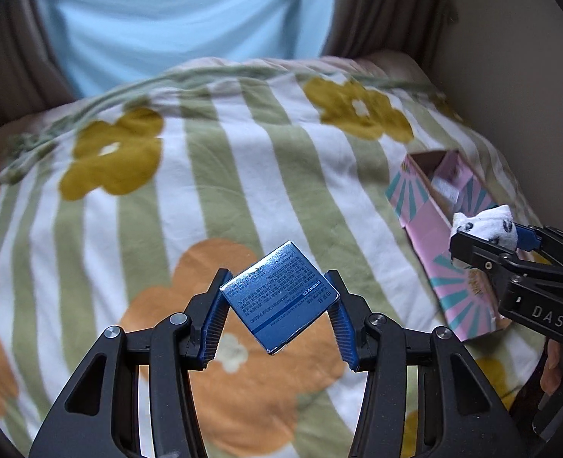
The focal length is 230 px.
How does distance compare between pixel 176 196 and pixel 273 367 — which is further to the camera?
pixel 176 196

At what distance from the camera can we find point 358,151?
394 millimetres

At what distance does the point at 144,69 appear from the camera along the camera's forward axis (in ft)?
1.993

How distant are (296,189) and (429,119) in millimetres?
454

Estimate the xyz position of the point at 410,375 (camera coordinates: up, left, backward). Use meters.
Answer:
(-0.202, -0.175, -0.234)

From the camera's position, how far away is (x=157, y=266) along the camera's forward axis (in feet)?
0.920

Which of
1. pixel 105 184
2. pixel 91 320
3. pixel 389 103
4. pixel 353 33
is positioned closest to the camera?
pixel 91 320

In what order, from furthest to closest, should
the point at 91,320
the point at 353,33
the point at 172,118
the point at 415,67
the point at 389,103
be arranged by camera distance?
the point at 415,67, the point at 353,33, the point at 389,103, the point at 172,118, the point at 91,320

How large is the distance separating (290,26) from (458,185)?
0.865 metres

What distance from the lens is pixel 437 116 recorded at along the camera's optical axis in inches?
19.44

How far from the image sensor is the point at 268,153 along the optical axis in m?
0.369

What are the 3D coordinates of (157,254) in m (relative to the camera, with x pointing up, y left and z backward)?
(-0.036, 0.170, -0.287)

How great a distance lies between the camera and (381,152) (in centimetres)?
40.2

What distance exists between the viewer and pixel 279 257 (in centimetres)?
9.2

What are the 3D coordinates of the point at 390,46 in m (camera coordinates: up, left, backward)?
(0.780, -0.481, -0.696)

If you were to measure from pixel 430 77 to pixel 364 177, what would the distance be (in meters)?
0.915

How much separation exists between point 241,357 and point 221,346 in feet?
0.089

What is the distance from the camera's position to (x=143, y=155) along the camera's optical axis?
13.34 inches

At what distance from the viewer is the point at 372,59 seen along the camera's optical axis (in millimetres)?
687

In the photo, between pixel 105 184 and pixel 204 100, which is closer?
pixel 105 184

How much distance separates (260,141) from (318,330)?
0.303 metres

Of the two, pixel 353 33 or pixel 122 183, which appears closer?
pixel 122 183
